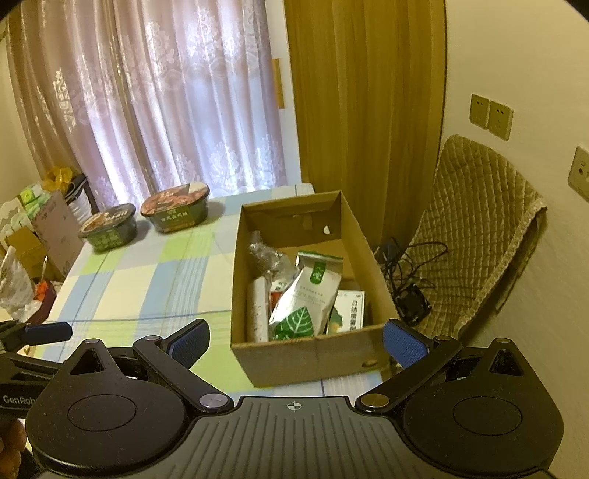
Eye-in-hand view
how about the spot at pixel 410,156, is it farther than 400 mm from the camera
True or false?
True.

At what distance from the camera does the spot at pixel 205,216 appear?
764 mm.

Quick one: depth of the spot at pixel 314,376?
379 mm.

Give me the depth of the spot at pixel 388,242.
1051 mm.

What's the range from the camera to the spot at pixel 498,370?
69 mm.

